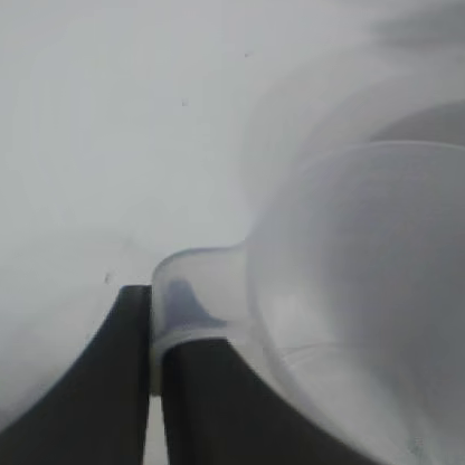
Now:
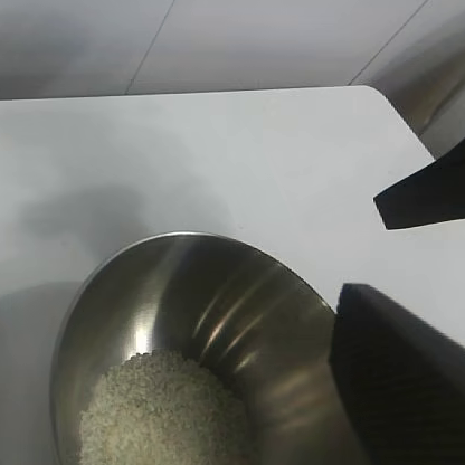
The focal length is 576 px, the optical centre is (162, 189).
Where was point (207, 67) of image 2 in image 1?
out of view
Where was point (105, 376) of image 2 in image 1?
out of view
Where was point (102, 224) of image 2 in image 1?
out of view
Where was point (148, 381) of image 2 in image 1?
out of view
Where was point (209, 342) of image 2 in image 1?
out of view
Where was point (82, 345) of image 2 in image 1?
out of view
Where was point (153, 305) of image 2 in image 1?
out of view
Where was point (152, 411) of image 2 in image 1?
out of view
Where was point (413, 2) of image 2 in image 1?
out of view
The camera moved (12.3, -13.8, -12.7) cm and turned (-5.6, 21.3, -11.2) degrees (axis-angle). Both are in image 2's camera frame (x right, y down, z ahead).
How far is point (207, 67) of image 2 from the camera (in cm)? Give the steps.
Same point in image 1: out of view, so can't triangulate
Estimated depth ≈ 76.1 cm
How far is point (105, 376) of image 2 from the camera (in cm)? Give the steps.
Same point in image 1: out of view, so can't triangulate
Estimated depth ≈ 40.9 cm
